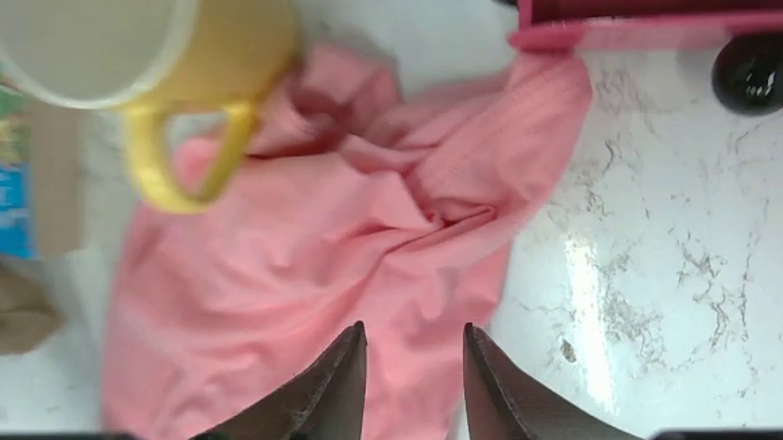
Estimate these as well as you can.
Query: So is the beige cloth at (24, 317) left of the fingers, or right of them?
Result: left
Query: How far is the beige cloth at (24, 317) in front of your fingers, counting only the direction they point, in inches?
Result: 3.4 in
